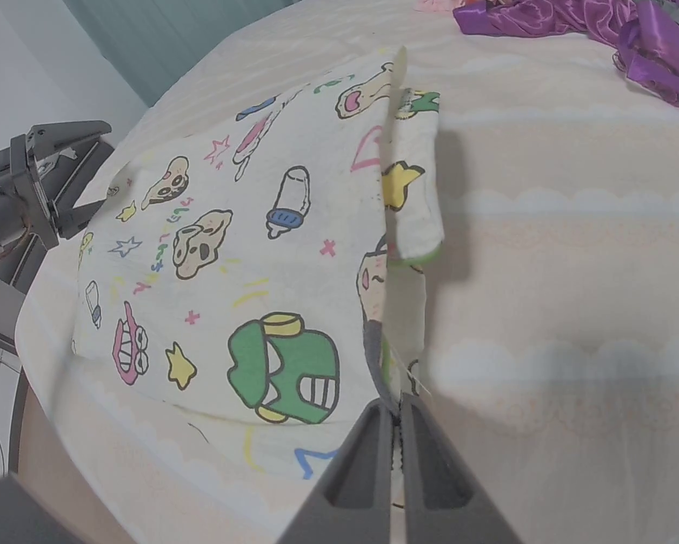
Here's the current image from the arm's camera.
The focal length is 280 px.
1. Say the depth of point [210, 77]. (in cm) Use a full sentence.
Along the camera's viewing axis, point [210, 77] is 56.8 cm out.
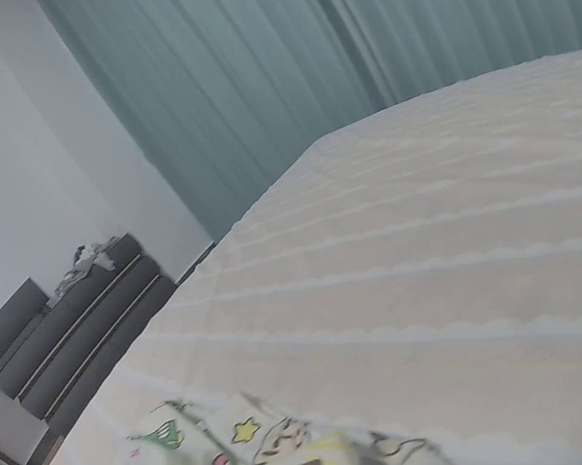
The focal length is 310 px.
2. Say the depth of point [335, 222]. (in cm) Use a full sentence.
Along the camera's viewing axis, point [335, 222] is 44.7 cm out.
